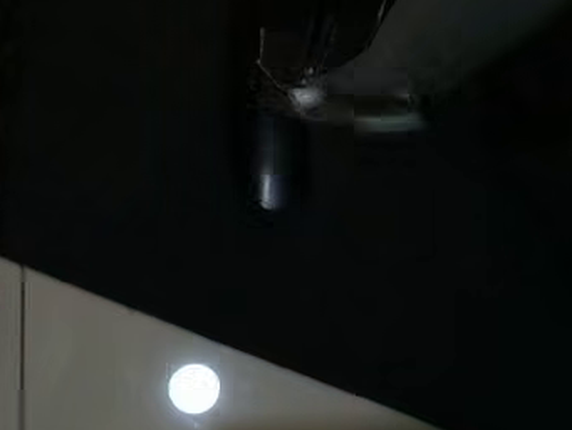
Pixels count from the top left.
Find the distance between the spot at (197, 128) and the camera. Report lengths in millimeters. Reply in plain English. 566 mm.
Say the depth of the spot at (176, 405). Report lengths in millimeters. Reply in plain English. The depth is 585 mm.
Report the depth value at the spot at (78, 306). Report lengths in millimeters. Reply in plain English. That's 562 mm.
